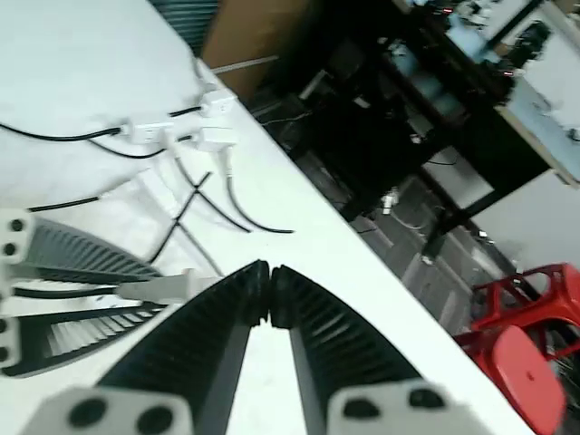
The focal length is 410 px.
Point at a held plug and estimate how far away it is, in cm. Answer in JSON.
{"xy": [170, 288], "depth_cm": 19.6}
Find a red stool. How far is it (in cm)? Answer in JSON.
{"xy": [517, 362], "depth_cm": 122.6}
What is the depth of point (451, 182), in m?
2.355
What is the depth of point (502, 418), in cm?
55.0
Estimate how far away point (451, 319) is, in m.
1.896
